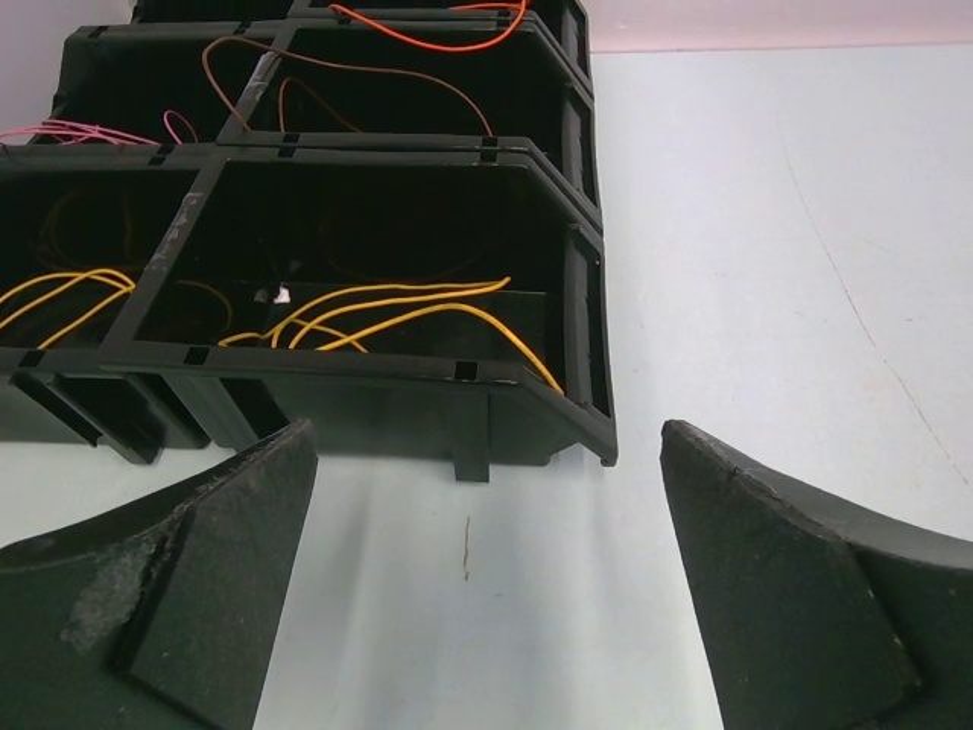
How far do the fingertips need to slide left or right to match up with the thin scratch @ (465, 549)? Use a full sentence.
The lateral move that lines the hand up with the thin scratch @ (465, 549) is 0.8 cm left.
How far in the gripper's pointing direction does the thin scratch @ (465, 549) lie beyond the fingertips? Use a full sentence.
Projected onto the approach axis, the distance from the fingertips to the thin scratch @ (465, 549) comes to 1.3 cm.
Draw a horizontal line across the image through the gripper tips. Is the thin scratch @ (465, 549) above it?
No.
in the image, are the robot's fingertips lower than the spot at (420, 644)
No.
